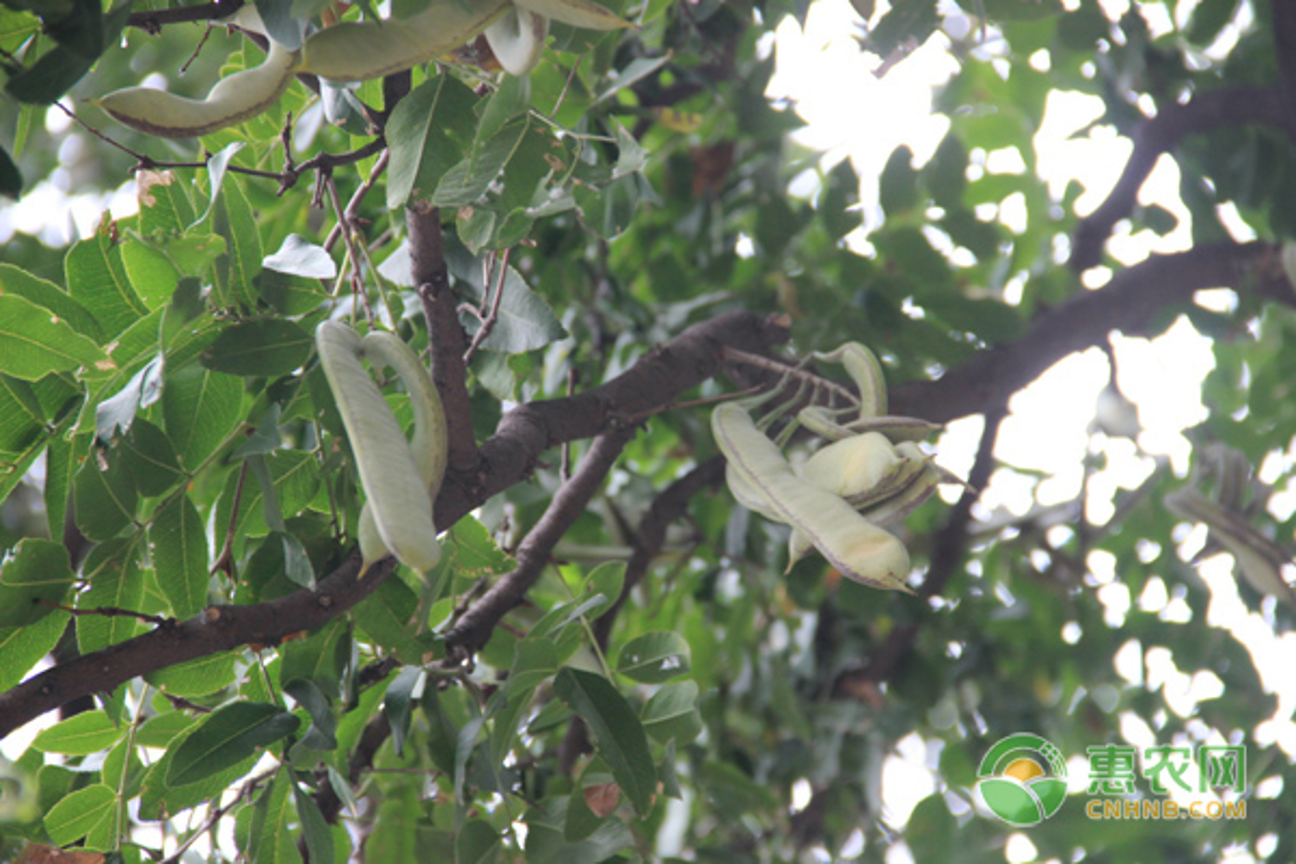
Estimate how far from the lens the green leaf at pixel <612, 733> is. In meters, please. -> 0.613 meters
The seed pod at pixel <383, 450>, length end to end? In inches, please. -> 3.8 inches
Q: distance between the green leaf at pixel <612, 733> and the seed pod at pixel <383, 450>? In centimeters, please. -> 18.0 centimeters
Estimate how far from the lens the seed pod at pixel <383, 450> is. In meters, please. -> 0.516 meters
